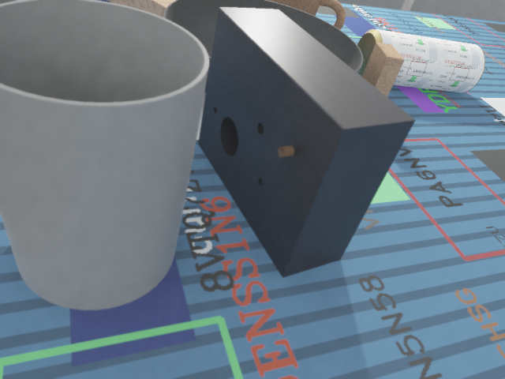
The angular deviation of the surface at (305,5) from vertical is 5 deg.
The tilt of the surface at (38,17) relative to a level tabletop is 89 deg.
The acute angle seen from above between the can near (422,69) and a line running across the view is 11 deg.
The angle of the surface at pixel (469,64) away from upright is 33 deg.
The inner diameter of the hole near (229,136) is 2.4 cm.
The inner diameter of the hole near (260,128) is 0.6 cm.
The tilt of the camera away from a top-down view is 50 deg.
